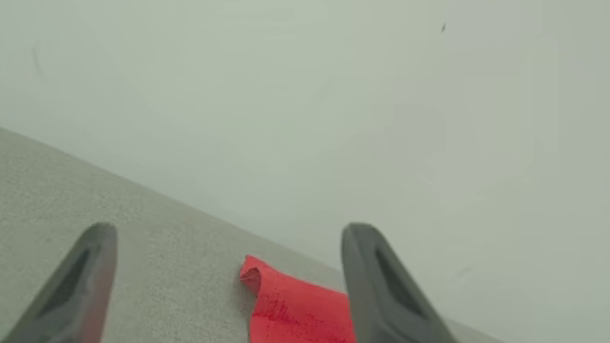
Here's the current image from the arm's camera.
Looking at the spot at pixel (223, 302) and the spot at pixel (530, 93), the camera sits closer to the spot at pixel (223, 302).
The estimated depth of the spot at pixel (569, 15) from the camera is 628 mm.
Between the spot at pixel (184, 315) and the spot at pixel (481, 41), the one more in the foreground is the spot at pixel (184, 315).
